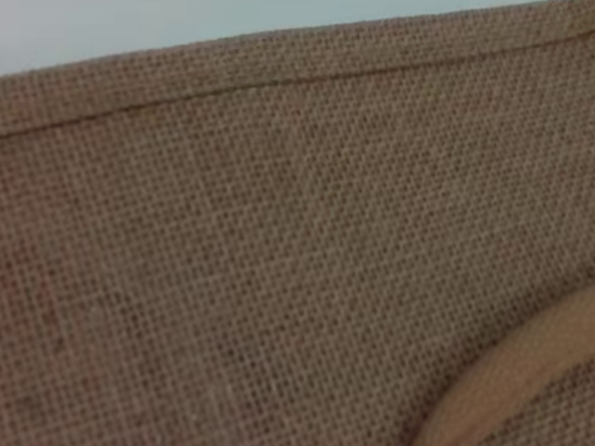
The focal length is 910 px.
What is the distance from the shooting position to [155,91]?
218 mm

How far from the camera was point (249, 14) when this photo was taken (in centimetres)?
24.3

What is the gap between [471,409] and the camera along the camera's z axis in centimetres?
19.9

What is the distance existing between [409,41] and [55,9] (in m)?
0.092

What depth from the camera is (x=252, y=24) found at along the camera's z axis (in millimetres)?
242

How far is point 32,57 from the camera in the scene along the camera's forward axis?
0.223 meters

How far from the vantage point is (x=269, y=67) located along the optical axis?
0.748ft

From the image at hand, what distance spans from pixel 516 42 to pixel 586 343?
89 millimetres

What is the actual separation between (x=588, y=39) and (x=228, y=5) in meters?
0.103

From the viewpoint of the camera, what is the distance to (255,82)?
22.6cm

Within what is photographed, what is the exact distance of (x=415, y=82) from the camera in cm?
23.8

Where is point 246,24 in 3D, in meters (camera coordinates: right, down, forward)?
(-0.013, -0.053, 0.241)

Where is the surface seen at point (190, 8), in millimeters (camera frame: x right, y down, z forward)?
(-28, -57, 240)

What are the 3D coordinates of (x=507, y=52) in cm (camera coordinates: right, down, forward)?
(5.8, -4.7, 25.0)

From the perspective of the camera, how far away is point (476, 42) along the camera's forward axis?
0.817ft
